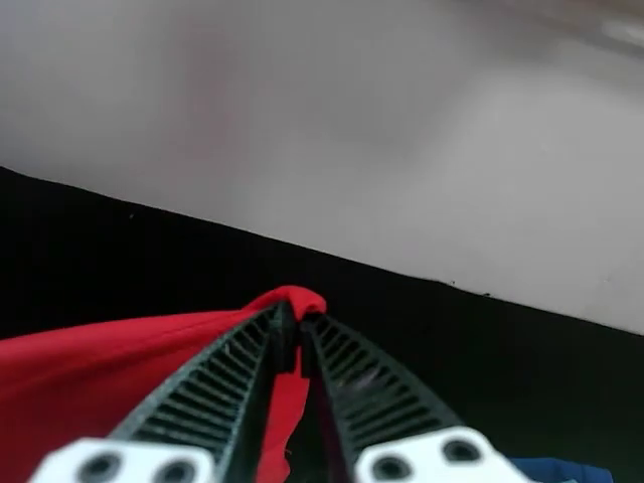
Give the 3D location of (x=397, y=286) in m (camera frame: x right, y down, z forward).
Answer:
(0.074, 0.047, 0.415)

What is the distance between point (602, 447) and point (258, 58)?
0.386 meters

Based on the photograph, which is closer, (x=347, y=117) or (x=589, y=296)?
(x=347, y=117)

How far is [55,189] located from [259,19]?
0.850ft

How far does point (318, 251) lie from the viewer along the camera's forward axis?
1.401 feet

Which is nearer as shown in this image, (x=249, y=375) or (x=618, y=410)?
(x=249, y=375)

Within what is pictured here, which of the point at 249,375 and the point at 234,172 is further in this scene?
the point at 234,172

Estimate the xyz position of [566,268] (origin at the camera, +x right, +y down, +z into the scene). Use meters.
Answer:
(0.226, 0.031, 0.417)

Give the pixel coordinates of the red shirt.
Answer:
(122, 373)

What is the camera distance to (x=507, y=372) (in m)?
0.376

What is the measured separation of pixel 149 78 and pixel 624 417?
45.6cm

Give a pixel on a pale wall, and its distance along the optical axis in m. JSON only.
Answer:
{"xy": [403, 121], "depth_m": 0.339}

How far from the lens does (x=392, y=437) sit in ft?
0.272

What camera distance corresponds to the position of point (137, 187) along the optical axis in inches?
16.52

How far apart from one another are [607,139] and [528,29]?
10.7 centimetres

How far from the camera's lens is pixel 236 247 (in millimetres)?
413

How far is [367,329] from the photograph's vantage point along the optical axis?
38.1 cm

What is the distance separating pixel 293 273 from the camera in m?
0.406

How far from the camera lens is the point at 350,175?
1.248 ft
